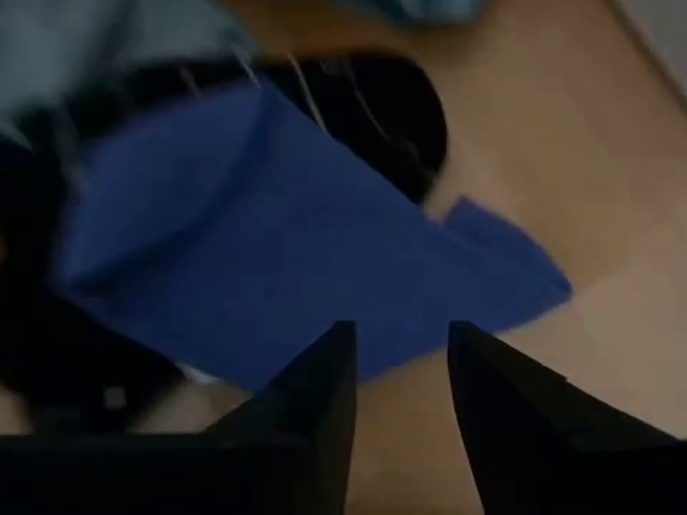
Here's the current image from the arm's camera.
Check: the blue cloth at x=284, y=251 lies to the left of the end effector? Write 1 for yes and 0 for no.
1

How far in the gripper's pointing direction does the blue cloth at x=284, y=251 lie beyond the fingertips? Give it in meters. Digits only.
0.050

